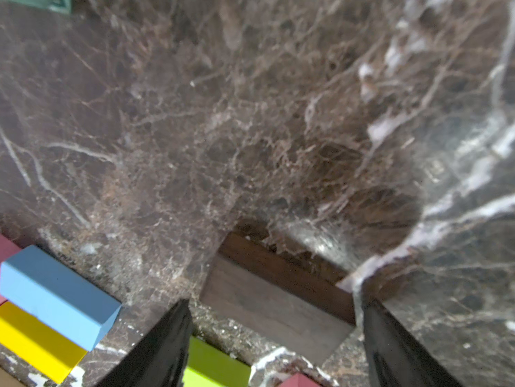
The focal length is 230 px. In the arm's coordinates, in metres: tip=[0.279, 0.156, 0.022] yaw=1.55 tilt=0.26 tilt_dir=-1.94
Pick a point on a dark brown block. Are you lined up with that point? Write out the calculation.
Dark brown block: pixel (270, 284)
Where the gripper would land: (277, 313)
Offset right in the picture ≈ -0.002 m
Offset up in the picture ≈ 0.016 m
Picture right, in the arm's axes = (cos(yaw), sin(yaw)) = (cos(1.55), sin(1.55)) = (0.021, 1.000)
Picture up, in the arm's axes = (-sin(yaw), cos(yaw)) = (-1.000, 0.021)
Move = offset right * picture right + offset up * picture up = -0.002 * (0.021, 1.000) + 0.016 * (-1.000, 0.021) = (-0.016, -0.002) m
Goal = tip + move = (0.279, 0.156) + (-0.016, -0.002) = (0.263, 0.154) m
Distance to move = sqrt((-0.016)^2 + (-0.002)^2) = 0.016 m
Lined up (within 0.02 m)? 0.016 < 0.02, so yes
